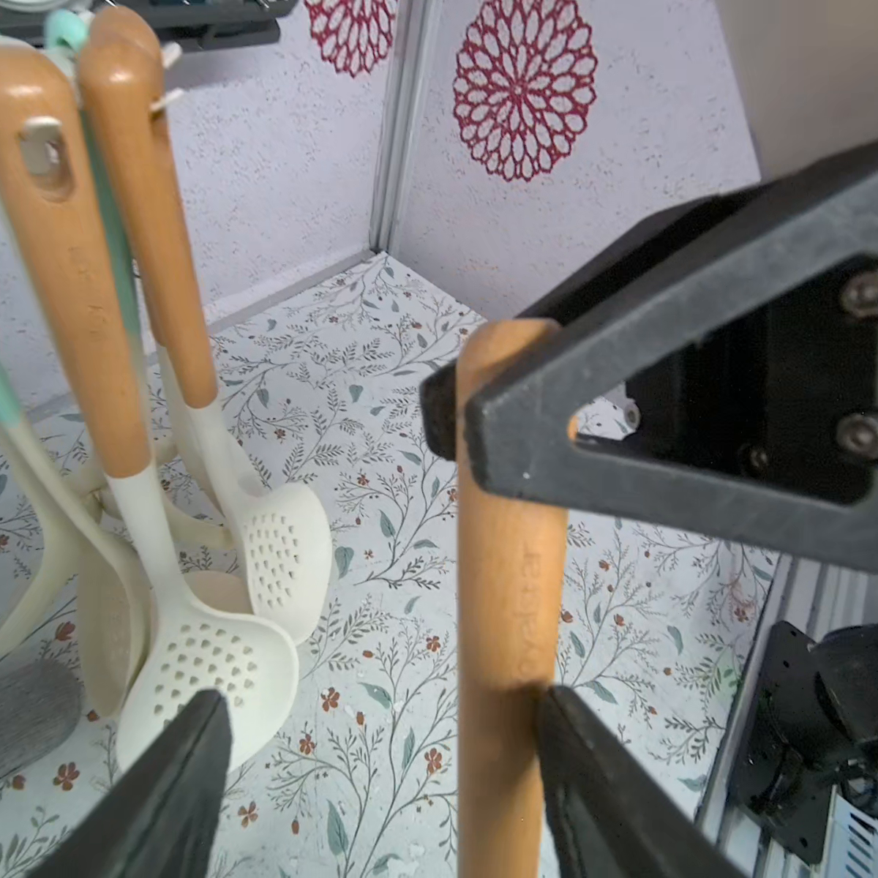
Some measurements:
Q: Depth to the wooden handle near (17, 89), please. I need it in meters. Roughly is fine.
A: Approximately 0.11 m
Q: In order to align with the wooden handle near (17, 89), should the arm translate left or right?
A: Left
